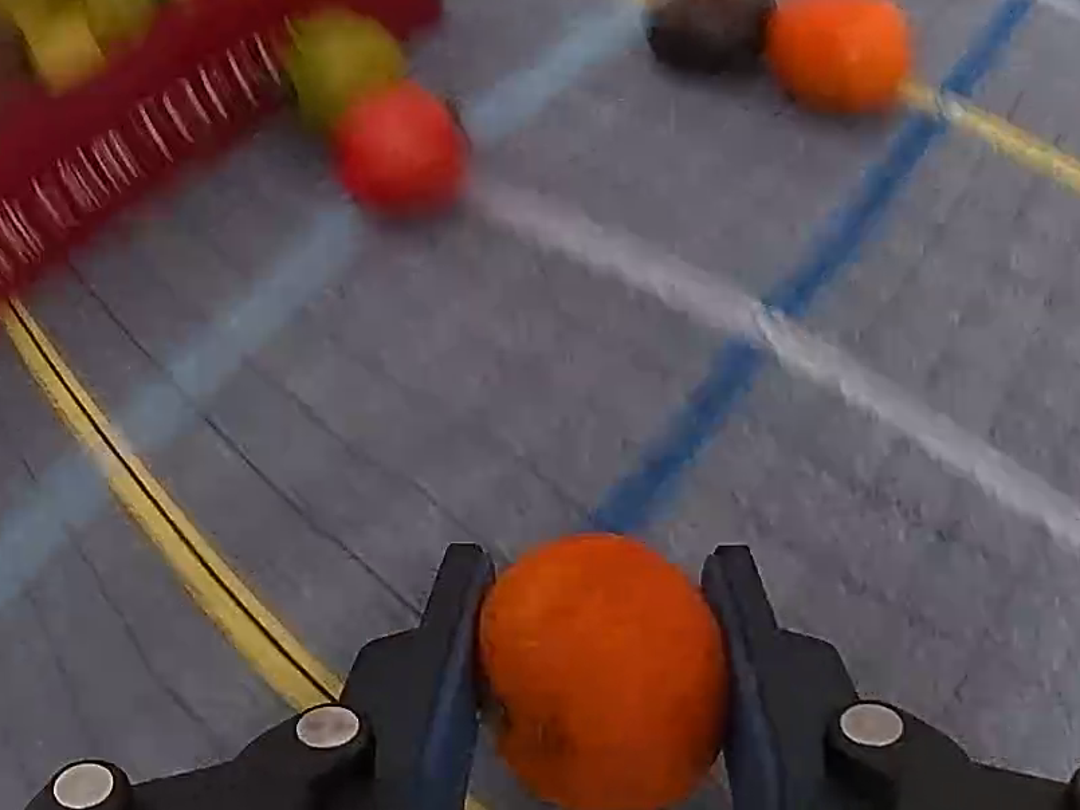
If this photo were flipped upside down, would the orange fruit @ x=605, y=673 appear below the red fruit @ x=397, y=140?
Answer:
no
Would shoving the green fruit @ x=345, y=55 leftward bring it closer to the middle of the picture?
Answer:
no
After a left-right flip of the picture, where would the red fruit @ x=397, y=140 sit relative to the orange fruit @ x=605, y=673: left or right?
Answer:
right
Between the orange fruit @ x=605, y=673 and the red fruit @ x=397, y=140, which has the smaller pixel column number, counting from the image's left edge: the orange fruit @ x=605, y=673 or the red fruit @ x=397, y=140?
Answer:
the red fruit
